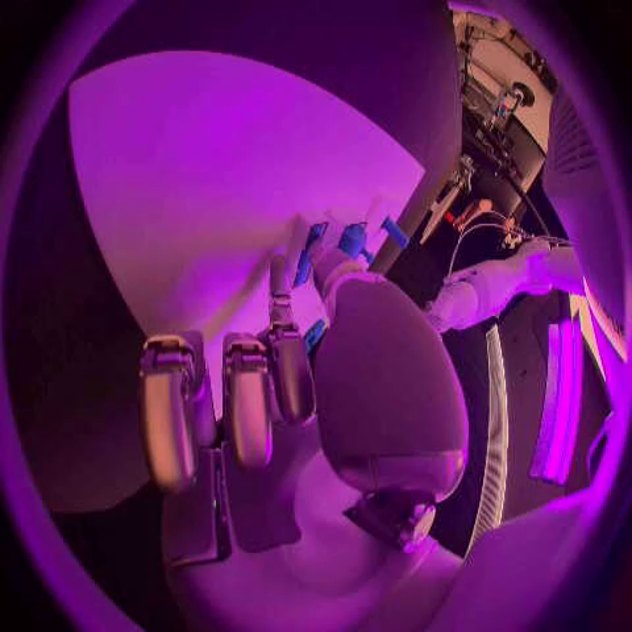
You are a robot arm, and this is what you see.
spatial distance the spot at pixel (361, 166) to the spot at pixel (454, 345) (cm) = 203.7
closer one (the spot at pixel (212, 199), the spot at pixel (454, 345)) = spot at pixel (212, 199)
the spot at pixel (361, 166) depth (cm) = 12.5
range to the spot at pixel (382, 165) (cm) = 14.3
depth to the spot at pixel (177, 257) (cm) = 7.2
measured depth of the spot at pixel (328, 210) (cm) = 13.7
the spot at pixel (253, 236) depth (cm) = 10.3
